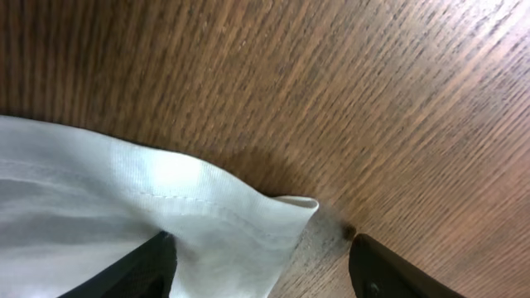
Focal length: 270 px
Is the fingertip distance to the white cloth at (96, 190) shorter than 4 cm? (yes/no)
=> no
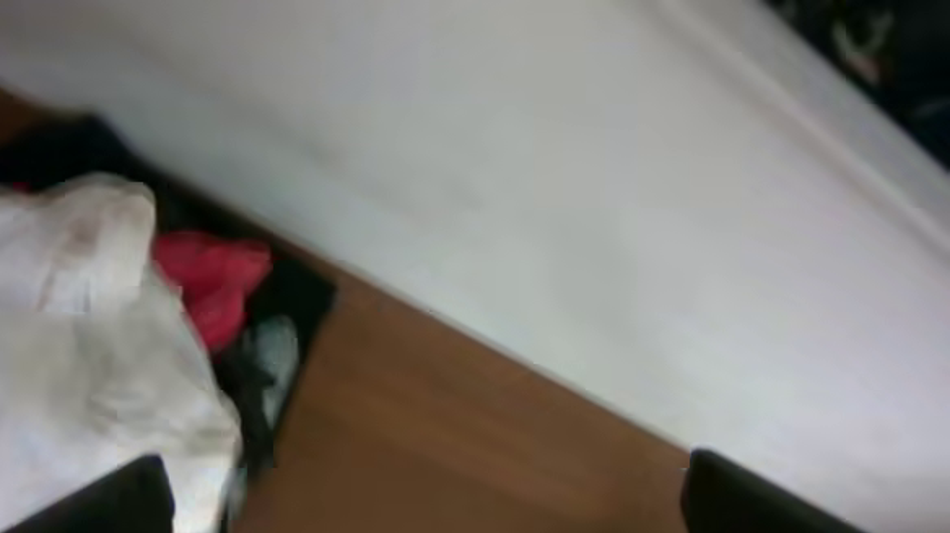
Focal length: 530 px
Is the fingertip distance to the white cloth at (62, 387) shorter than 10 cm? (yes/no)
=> no
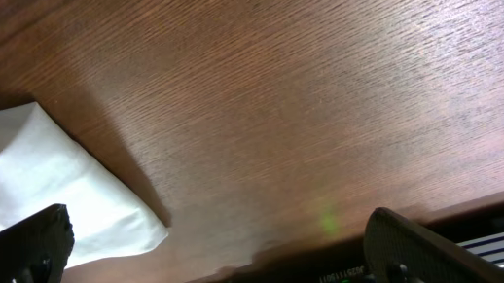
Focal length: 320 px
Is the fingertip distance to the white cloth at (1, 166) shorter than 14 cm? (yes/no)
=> no
